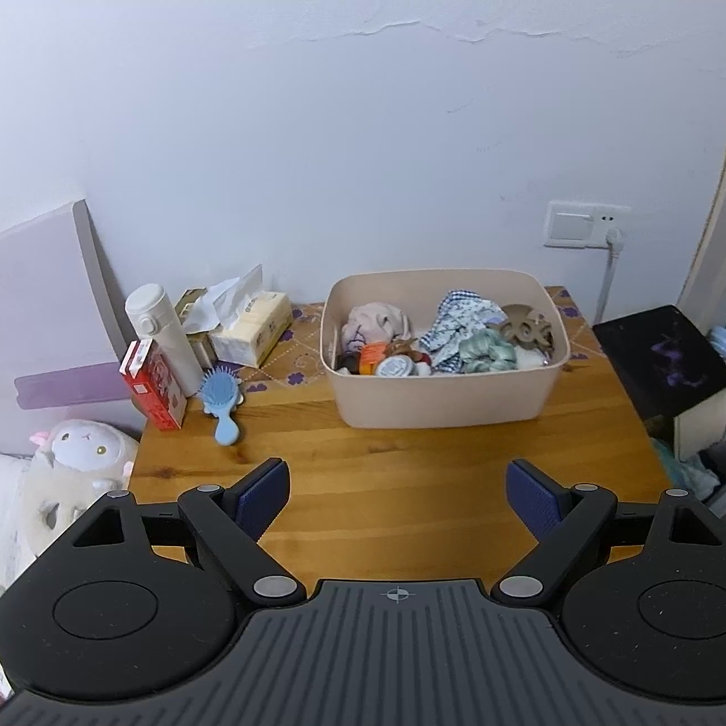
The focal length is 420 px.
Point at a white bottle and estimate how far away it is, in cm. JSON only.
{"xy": [163, 330], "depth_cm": 49.1}
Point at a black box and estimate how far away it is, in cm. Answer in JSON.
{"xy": [663, 358], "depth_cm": 73.1}
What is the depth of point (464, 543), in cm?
45.0
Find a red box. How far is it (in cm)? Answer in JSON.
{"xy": [154, 386], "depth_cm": 48.3}
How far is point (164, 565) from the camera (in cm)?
6.1
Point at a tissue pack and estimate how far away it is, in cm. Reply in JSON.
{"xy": [252, 330], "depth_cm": 59.1}
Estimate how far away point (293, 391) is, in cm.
60.4
